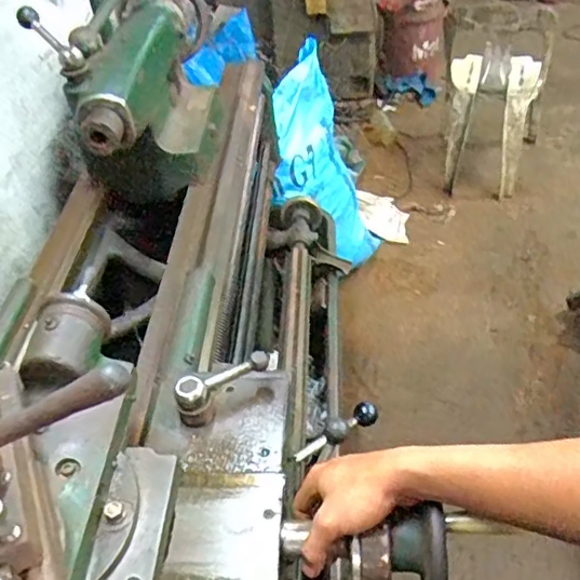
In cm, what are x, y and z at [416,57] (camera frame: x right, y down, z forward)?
(55.0, -100.5, 273.5)

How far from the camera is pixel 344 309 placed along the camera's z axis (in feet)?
6.489

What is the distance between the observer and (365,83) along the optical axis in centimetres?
269.0

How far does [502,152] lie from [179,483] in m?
1.984

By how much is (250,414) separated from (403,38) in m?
2.462

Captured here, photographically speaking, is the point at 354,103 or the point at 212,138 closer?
the point at 212,138

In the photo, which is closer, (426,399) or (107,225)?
(107,225)

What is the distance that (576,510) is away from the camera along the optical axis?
40.4cm

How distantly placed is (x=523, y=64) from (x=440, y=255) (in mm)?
1030

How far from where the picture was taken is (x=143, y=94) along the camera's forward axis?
3.134ft

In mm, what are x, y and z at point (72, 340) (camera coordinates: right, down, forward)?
(-206, 49, 587)

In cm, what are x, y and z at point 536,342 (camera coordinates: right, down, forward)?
(72.7, 15.7, 180.5)

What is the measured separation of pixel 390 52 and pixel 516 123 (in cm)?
79.5

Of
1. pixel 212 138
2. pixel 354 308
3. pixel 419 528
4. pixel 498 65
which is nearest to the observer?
pixel 419 528

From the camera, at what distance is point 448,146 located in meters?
2.376

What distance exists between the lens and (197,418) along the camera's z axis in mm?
645

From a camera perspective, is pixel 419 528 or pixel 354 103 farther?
pixel 354 103

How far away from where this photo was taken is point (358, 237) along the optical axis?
2.094 m

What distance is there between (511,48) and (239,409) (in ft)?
6.079

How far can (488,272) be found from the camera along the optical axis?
1.863 metres

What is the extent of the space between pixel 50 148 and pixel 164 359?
1601mm

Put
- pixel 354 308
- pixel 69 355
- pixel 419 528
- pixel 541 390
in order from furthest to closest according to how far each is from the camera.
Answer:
pixel 354 308 > pixel 541 390 > pixel 69 355 > pixel 419 528

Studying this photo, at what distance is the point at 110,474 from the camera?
0.546 m
